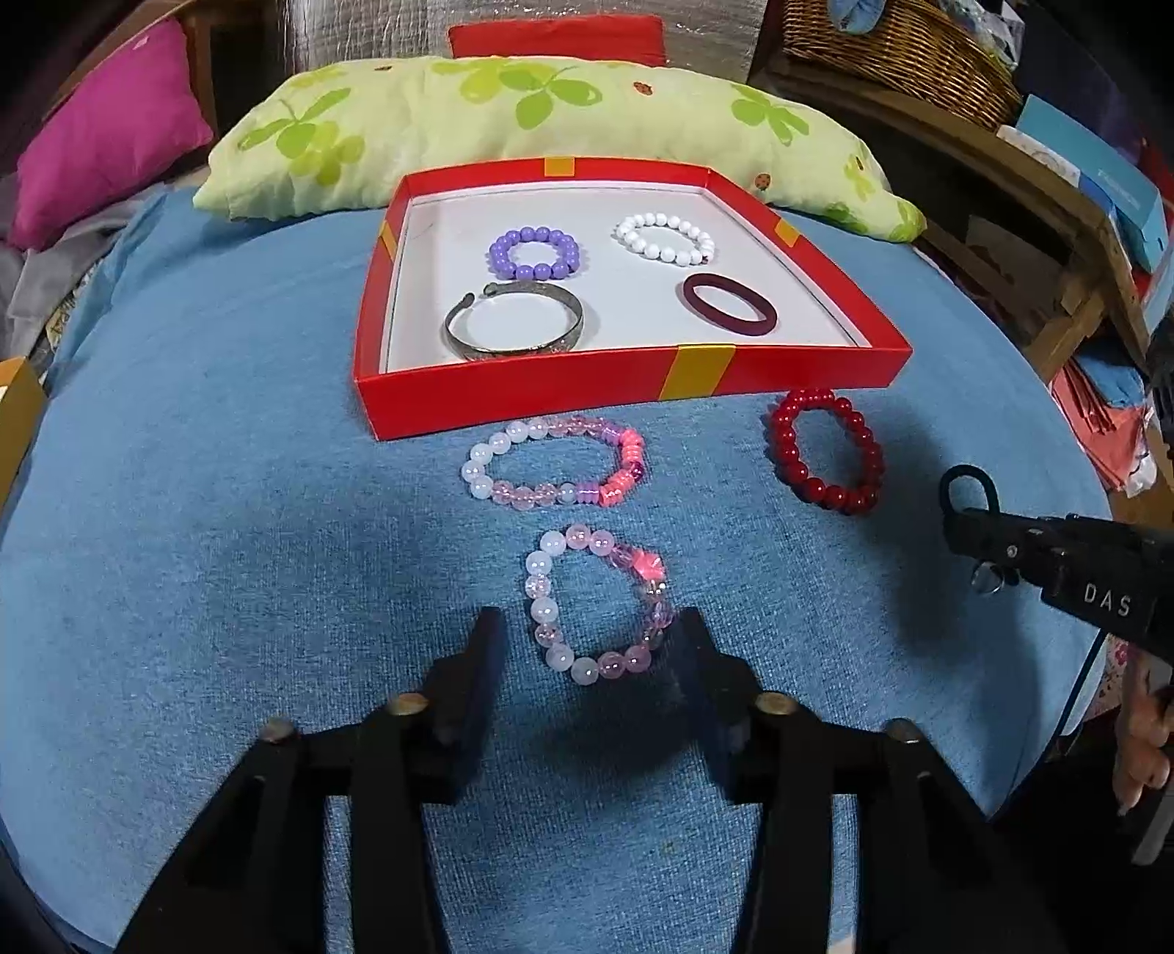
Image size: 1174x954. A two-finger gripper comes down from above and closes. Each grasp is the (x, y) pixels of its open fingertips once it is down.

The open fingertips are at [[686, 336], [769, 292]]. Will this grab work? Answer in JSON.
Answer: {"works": true}

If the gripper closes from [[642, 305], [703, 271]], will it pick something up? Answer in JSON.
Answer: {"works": false, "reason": "slips"}

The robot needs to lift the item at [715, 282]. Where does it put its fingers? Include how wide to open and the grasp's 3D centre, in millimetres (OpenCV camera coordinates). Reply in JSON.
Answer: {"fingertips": [[683, 335], [766, 290]], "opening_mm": 88, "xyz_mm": [77, -105, 218]}

